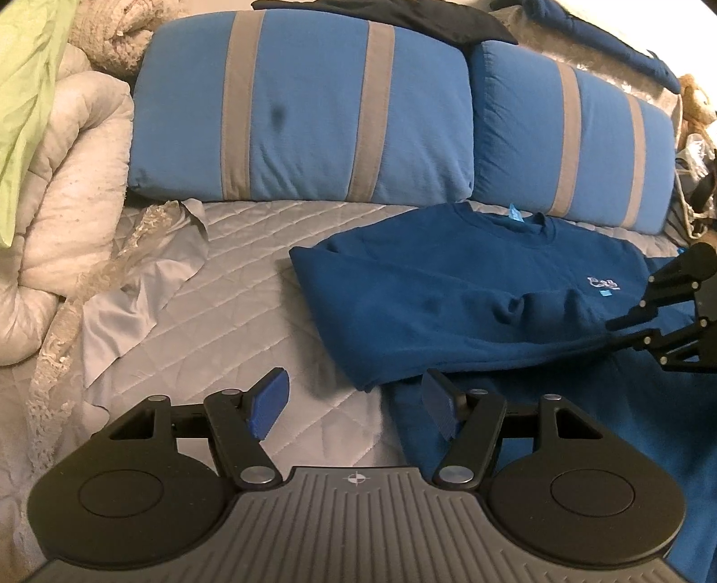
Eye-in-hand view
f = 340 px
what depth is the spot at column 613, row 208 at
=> Roughly 0.534 meters
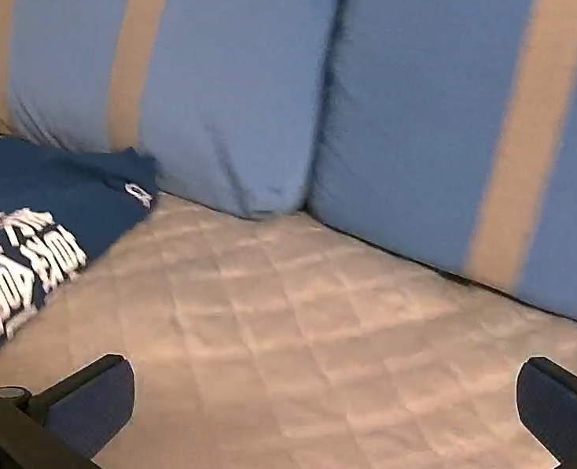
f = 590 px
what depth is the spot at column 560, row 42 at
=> Roughly 0.382 meters
